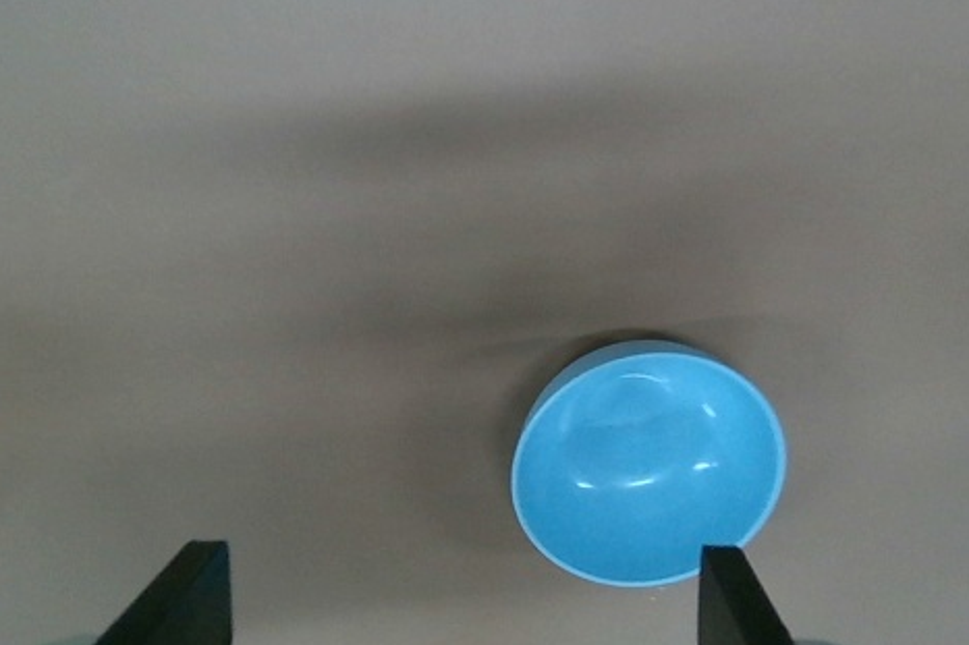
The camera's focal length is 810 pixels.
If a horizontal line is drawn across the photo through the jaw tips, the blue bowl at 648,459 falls above it.
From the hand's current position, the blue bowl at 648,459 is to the right.
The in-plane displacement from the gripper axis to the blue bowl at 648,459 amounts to 0.080 m right and 0.069 m down.
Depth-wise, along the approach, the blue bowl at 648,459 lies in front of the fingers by 0.265 m.
